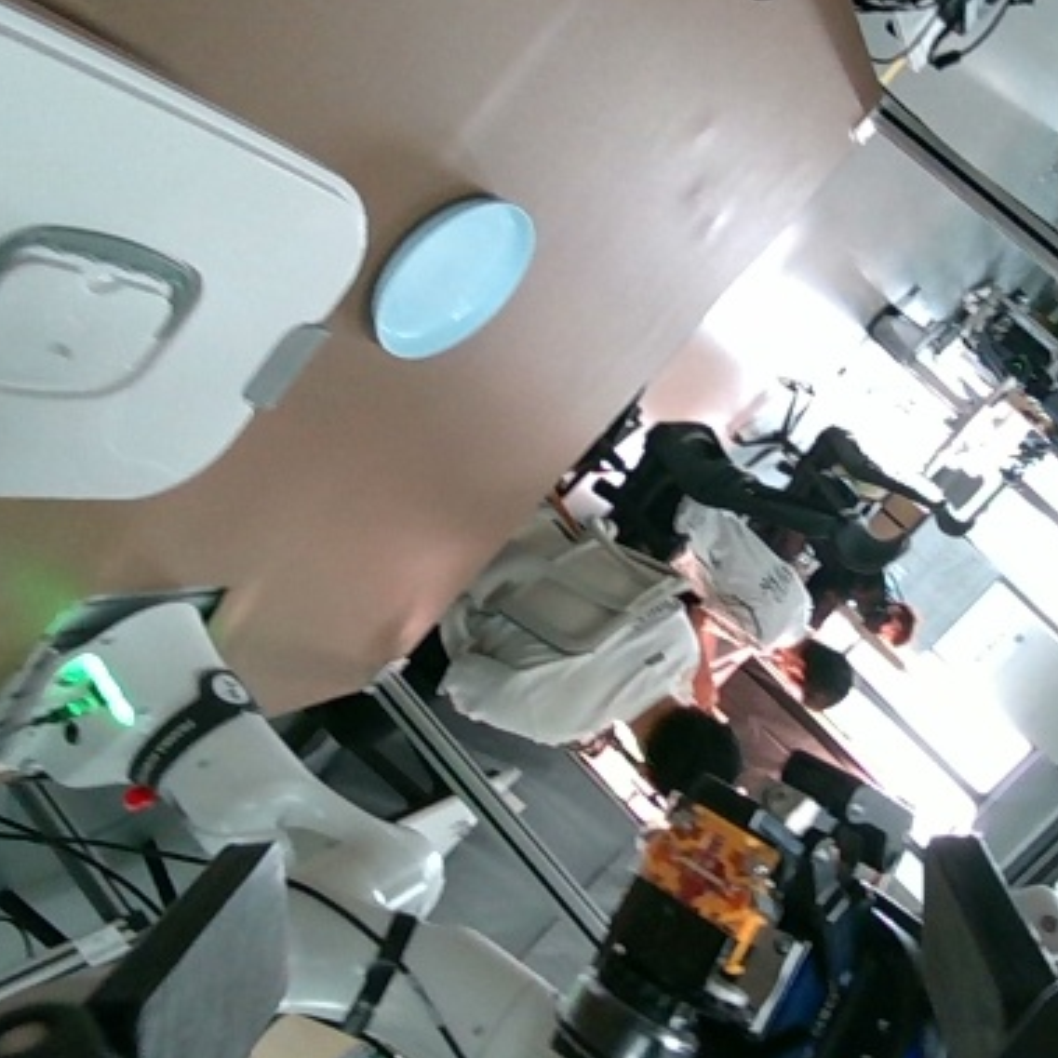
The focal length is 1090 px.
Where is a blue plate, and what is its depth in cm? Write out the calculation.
Pixel: (456, 269)
Endpoints: (381, 345), (517, 209)
Span in pixels = √((517 - 381)² + (345 - 209)²) = 192 px
True span ≈ 18.1 cm
Distance from the camera = focal length × true span / span in pixels = 1090 × 18.1 / 192 = 102.8 cm
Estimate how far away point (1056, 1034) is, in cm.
10.1
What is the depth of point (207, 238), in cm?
54.8
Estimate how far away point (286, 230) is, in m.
0.587
